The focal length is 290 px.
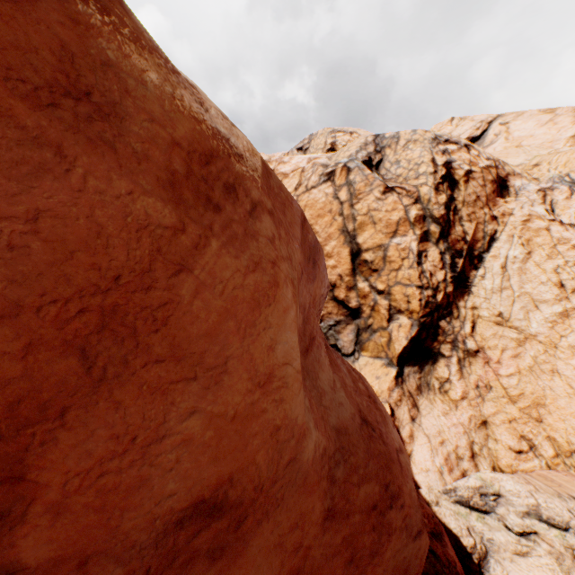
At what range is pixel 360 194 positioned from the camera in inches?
816

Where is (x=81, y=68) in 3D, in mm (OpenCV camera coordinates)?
(-974, -1033, 1357)

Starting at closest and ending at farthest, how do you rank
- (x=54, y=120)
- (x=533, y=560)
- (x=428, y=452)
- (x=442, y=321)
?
1. (x=54, y=120)
2. (x=533, y=560)
3. (x=428, y=452)
4. (x=442, y=321)

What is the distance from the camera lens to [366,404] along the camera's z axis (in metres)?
5.08

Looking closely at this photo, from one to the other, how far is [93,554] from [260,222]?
90.8 inches

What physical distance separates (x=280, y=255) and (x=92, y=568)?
2.31 m

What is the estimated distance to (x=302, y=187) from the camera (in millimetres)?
23312

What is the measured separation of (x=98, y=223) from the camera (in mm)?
1349

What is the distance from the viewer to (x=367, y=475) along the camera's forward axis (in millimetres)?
3748

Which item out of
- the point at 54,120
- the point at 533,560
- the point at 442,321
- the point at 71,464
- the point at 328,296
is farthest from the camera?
the point at 328,296

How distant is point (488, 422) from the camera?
17.7 meters

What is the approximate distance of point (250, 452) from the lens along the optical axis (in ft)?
7.13

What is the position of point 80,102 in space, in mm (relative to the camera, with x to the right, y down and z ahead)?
(-947, -844, 1314)

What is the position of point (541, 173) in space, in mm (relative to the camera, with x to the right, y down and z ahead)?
(21229, -9506, 24047)

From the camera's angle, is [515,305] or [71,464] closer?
[71,464]

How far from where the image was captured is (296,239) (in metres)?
3.29

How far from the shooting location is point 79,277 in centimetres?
133

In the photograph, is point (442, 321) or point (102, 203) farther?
point (442, 321)

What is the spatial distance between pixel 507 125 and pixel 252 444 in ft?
228

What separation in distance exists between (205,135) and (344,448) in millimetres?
3714

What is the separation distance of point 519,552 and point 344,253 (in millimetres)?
17722

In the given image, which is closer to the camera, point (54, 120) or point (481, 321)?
point (54, 120)

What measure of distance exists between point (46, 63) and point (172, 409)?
1802 millimetres
